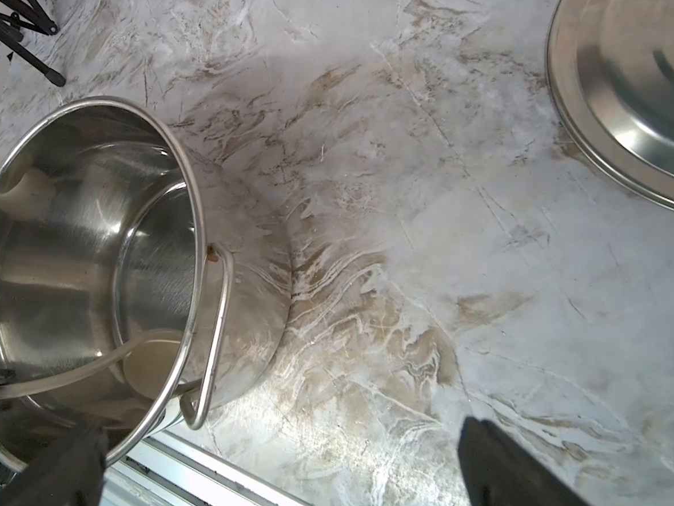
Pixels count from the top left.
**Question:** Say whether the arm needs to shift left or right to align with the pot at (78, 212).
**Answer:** Left.

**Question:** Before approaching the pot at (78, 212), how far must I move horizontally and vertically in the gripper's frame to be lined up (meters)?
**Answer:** Left: 0.23 meters, down: 0.09 meters.

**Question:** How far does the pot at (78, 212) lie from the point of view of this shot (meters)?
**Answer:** 0.42 meters.

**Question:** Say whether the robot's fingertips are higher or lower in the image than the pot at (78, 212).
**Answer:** Lower.

